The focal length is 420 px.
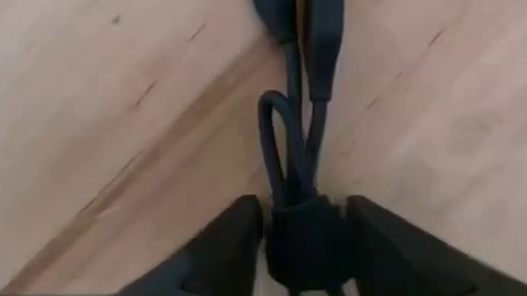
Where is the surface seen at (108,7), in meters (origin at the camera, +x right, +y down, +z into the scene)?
(-0.035, -0.032, 0.094)

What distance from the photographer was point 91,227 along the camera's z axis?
100mm

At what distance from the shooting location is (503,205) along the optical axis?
10.4 centimetres

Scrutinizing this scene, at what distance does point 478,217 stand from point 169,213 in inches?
3.04

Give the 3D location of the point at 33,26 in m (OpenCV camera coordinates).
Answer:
(-0.052, -0.028, 0.094)

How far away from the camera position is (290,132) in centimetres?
8.9

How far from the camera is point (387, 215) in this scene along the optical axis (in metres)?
0.090

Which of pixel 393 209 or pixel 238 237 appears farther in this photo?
pixel 393 209

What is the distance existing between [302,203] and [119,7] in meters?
0.061

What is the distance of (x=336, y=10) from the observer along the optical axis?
3.25 inches

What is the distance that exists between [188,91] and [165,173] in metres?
0.020

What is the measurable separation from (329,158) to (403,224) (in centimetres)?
2.3

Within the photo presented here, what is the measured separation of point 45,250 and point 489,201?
0.110m

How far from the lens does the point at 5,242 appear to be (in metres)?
0.099

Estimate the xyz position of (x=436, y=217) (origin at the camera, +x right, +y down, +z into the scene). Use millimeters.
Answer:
(44, 17, 104)

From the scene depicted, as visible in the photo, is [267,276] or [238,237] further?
[267,276]

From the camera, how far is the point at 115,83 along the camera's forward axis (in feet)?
0.317

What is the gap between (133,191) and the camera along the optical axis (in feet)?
0.326

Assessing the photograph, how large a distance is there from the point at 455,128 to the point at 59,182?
0.097 meters

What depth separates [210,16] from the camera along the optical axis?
96 mm
